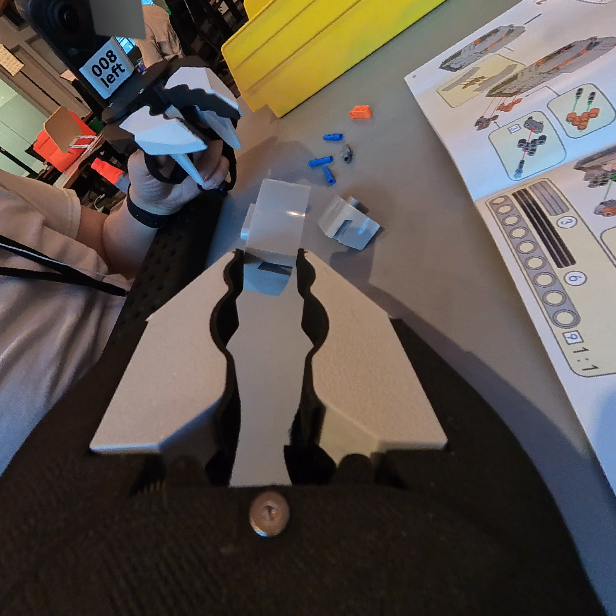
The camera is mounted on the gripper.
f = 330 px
In terms of distance to the camera, which is greater: the spot at pixel (x=519, y=416) or the spot at pixel (x=318, y=130)?
(a) the spot at pixel (x=318, y=130)
(b) the spot at pixel (x=519, y=416)
Answer: (a)
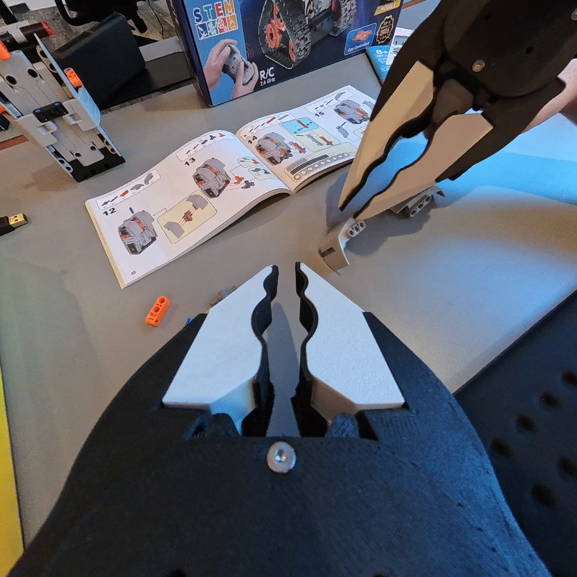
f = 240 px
In terms of distance to the camera, which is greater: the spot at pixel (x=327, y=461) or the spot at pixel (x=463, y=148)?
(a) the spot at pixel (x=327, y=461)
(b) the spot at pixel (x=463, y=148)
Answer: (b)
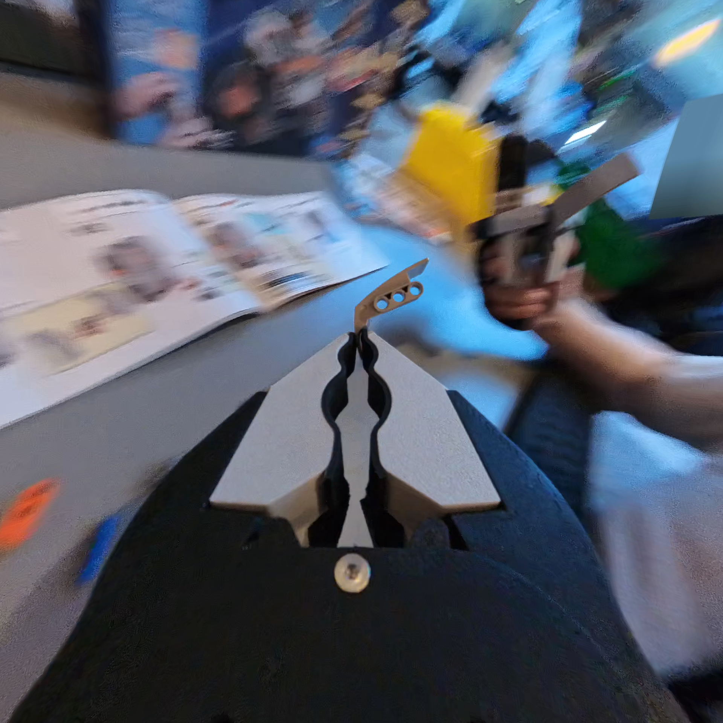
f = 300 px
In terms of distance to the camera, which is greater: the spot at pixel (x=719, y=382) or the spot at pixel (x=615, y=591)?
(a) the spot at pixel (x=719, y=382)
(b) the spot at pixel (x=615, y=591)
Answer: (a)
